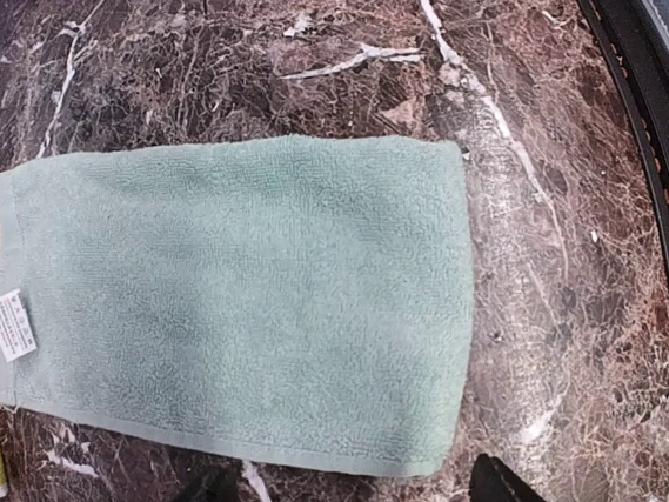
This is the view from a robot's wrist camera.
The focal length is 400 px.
If the robot picked up the towel at pixel x=254, y=300, would it need to carry it left or right to reach the white tag? left
Does a forward translation of 10 centimeters leave the gripper's fingertips short of the point level with the white tag? Yes or no? No.
